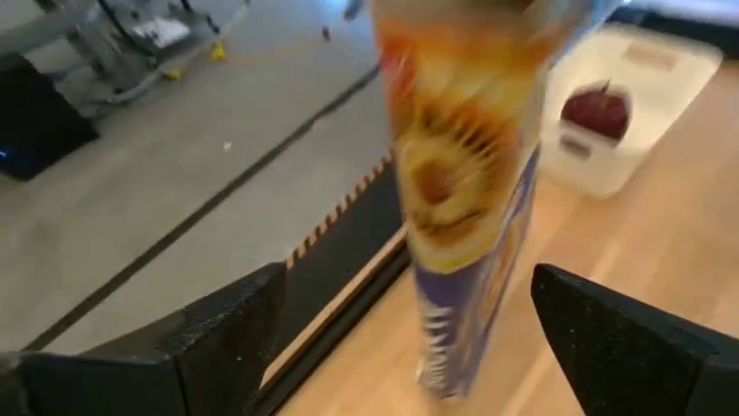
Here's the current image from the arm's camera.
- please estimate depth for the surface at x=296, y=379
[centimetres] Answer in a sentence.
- The depth is 34 centimeters.
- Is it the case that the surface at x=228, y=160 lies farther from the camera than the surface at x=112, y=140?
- nope
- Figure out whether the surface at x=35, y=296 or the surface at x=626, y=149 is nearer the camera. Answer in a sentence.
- I'd say the surface at x=626, y=149.
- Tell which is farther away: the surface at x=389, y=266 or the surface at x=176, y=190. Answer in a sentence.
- My answer is the surface at x=176, y=190.
